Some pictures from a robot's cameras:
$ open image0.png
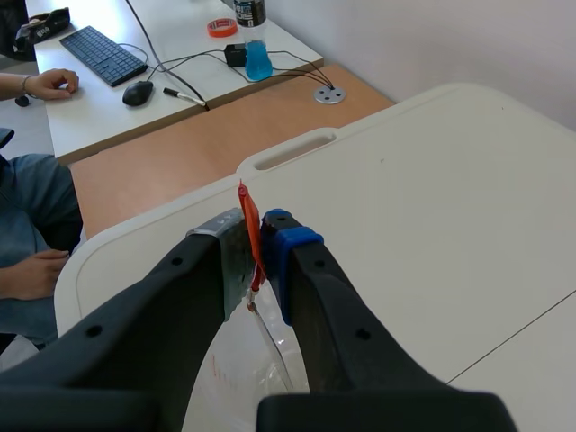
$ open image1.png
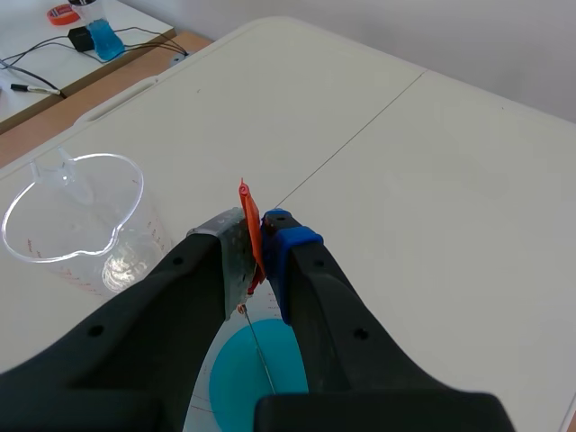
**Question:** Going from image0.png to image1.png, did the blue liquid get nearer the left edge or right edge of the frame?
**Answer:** Left edge.

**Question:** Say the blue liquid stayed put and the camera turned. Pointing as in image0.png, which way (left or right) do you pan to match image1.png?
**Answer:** Right.

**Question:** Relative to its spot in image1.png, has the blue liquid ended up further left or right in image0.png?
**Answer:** Right.

